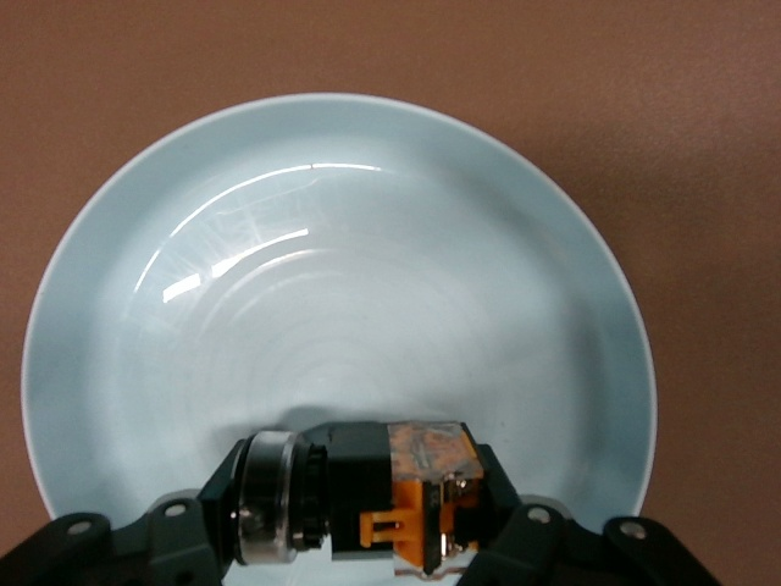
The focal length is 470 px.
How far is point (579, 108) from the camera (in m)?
0.14
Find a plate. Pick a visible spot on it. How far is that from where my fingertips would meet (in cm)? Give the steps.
Where the fingertips would meet: at (364, 477), depth ≈ 16.4 cm
Plate: at (305, 261), depth ≈ 14.4 cm
Forward = object depth - fingertip depth = 14.4 - 16.4 = -2.0 cm
Right of the fingertips ≈ -1.7 cm
Down from the fingertips ≈ -7.3 cm
Total distance = √(forward² + right² + down²) = √((-2.0)² + (-1.7)² + (-7.3)²) = 7.8 cm
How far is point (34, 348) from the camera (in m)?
0.14
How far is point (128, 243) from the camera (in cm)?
14.1
